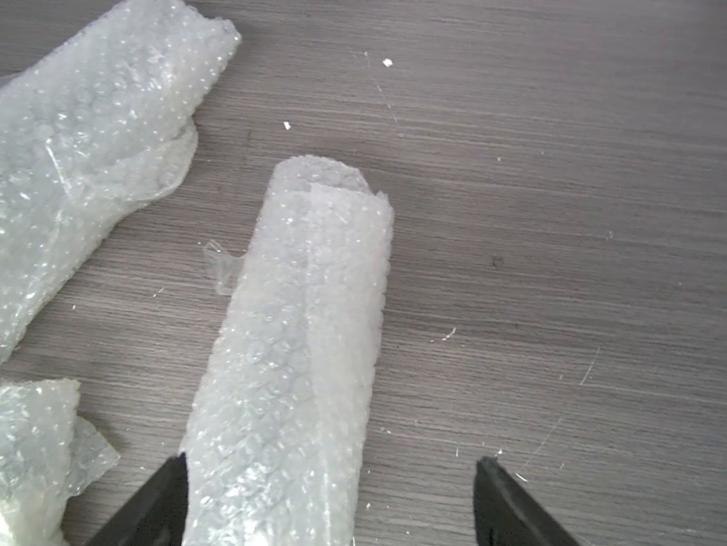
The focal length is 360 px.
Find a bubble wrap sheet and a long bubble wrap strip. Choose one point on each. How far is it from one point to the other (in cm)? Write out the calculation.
Bubble wrap sheet: at (6, 452), depth: about 17.8 cm
Long bubble wrap strip: at (273, 438), depth: about 15.0 cm
Difference across the image: about 13.7 cm
Depth difference = 17.8 - 15.0 = 2.8 cm
Total distance = sqrt(difference across the image^2 + depth difference^2) = sqrt(13.7^2 + 2.8^2) = 14.0 cm
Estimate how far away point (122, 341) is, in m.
0.245
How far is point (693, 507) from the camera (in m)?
0.214
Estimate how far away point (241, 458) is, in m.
0.147
